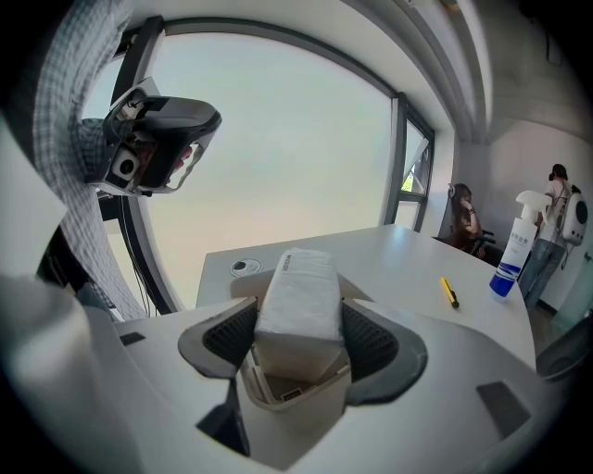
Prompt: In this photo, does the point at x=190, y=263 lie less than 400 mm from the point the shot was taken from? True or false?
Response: False.

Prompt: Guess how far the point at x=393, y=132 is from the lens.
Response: Roughly 855 mm.

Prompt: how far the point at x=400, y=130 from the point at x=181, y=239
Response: Roughly 1636 mm.

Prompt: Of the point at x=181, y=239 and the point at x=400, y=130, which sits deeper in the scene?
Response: The point at x=400, y=130.

